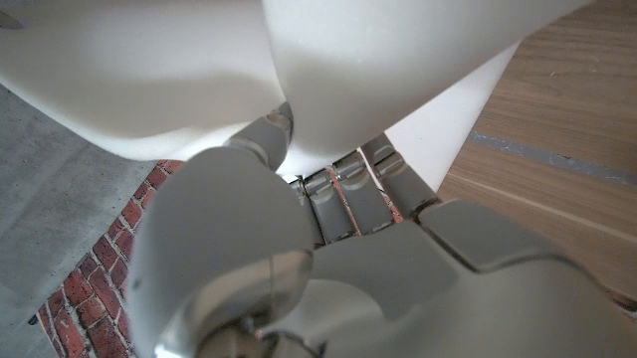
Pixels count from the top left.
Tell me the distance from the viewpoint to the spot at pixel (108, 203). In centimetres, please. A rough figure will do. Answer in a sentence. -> The range from the camera to the spot at pixel (108, 203) is 84 centimetres.
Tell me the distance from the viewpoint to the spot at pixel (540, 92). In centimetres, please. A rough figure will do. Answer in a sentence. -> The range from the camera to the spot at pixel (540, 92) is 21 centimetres.
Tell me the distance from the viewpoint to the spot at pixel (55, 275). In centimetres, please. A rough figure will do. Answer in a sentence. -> The range from the camera to the spot at pixel (55, 275) is 77 centimetres.
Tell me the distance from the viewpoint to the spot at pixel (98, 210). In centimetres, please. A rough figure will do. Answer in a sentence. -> The range from the camera to the spot at pixel (98, 210) is 82 centimetres.
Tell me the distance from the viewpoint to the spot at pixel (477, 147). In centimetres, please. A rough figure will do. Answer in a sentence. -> The range from the camera to the spot at pixel (477, 147) is 31 centimetres.
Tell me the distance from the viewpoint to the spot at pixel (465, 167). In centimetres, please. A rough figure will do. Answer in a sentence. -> The range from the camera to the spot at pixel (465, 167) is 35 centimetres.
